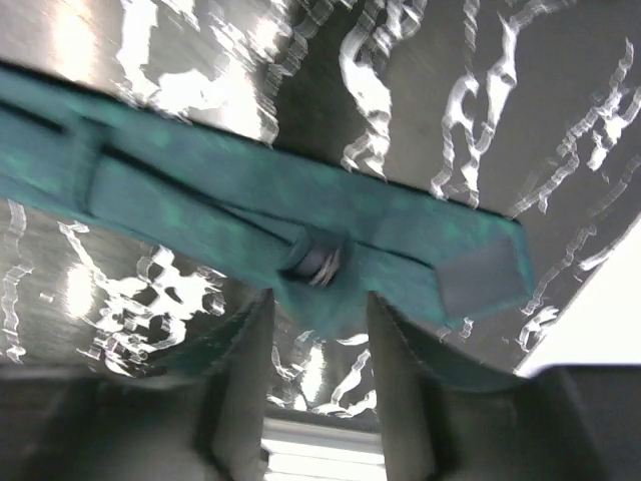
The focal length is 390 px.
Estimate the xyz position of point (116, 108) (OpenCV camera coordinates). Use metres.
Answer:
(-0.095, -0.062, 0.178)

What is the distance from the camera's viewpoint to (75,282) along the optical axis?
8.97 inches

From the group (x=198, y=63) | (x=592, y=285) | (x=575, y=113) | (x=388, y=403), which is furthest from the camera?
(x=592, y=285)

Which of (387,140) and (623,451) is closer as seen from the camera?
(623,451)

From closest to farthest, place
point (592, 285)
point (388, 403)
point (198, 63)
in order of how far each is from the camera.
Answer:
point (388, 403) < point (198, 63) < point (592, 285)

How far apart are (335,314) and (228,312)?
6.7 cm

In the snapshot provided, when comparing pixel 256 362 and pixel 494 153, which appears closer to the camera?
pixel 256 362

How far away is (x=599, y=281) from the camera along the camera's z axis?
0.25m

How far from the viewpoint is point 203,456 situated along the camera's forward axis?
0.06 metres

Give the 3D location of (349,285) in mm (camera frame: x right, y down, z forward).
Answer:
(14, 24, 230)

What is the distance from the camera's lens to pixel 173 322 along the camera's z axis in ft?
0.81

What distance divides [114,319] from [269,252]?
0.11m

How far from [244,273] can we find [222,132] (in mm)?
77

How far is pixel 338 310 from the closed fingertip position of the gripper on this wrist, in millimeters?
90

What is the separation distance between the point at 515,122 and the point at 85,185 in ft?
0.70

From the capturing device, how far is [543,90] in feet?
0.61

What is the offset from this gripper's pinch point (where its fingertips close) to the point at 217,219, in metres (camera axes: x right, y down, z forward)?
(-0.054, -0.032, 0.058)

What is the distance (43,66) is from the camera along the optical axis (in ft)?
0.55

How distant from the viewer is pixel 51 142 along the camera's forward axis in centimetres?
18.0

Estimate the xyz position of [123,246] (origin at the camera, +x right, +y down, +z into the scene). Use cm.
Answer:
(-11.2, 0.1, 21.7)

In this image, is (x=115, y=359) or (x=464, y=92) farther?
(x=115, y=359)

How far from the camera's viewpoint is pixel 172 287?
9.19 inches

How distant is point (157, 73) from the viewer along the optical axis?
17.3 centimetres

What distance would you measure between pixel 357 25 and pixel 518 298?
0.19 metres

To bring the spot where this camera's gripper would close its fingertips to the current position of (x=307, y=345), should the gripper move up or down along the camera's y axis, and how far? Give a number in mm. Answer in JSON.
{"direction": "down", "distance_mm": 48}

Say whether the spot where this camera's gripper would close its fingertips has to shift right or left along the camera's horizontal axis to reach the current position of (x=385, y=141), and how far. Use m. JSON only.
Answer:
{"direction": "right", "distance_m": 0.032}

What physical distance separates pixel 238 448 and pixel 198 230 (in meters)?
0.14
